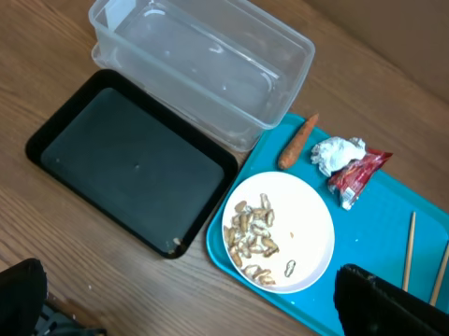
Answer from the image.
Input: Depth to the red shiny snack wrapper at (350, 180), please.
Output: I'd say 514 mm.
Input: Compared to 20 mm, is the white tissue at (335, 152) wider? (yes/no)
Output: yes
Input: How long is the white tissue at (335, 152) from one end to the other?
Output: It comes to about 89 mm.
